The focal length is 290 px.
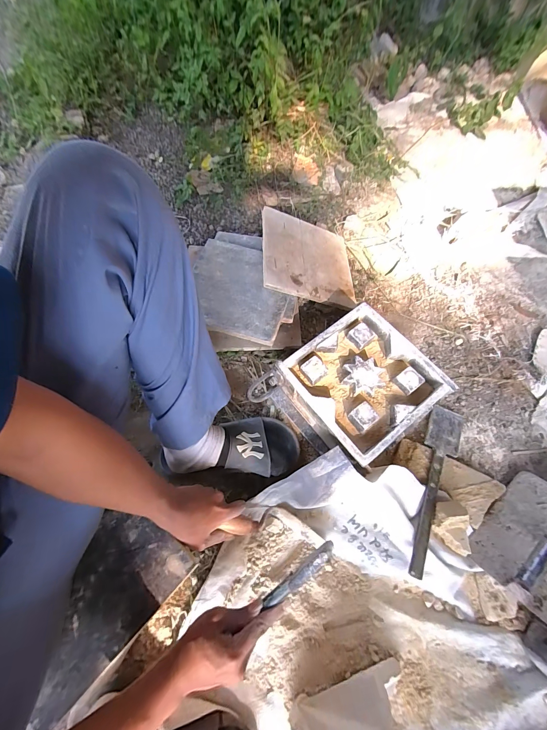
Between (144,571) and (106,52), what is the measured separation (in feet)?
4.676

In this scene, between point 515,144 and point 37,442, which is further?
point 515,144

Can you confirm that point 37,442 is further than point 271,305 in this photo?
No

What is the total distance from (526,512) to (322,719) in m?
0.466

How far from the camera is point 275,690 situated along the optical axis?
44.3 centimetres

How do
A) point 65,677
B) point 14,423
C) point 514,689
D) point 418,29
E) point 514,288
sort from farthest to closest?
1. point 418,29
2. point 514,288
3. point 514,689
4. point 65,677
5. point 14,423

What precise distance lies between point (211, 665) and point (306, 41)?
1.617m

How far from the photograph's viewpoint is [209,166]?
89.5 centimetres

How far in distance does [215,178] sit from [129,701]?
109.2 centimetres

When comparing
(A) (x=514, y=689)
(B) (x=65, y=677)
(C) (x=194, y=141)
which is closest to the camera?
(B) (x=65, y=677)

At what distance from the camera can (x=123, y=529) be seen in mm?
437

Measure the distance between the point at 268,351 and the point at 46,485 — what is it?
0.484 meters

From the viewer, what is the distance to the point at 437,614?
0.485 metres

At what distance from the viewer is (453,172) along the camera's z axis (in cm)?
94.3

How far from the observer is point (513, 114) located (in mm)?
1040

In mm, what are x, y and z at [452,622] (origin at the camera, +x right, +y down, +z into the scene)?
(301, 432, 480)

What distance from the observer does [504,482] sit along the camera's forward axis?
562mm

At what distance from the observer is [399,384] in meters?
0.522

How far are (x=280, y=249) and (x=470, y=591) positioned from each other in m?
0.761

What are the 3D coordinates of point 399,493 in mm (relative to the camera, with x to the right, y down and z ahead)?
(228, 234, 518)

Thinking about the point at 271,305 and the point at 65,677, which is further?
the point at 271,305

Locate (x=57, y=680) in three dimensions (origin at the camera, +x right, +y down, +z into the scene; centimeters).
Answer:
(-28.3, 41.3, 37.4)

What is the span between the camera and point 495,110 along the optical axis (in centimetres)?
104.9
